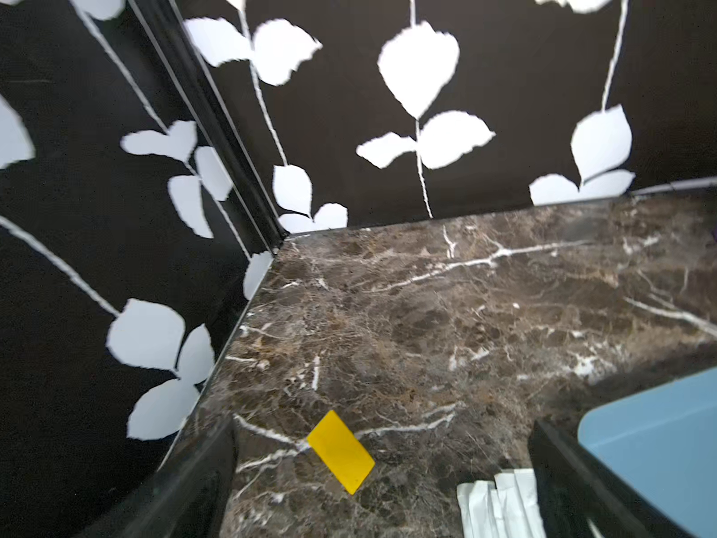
What's the range from the camera to the yellow block @ (345, 456)?
25cm

Quick question, how long is the yellow block @ (345, 456)?
6cm

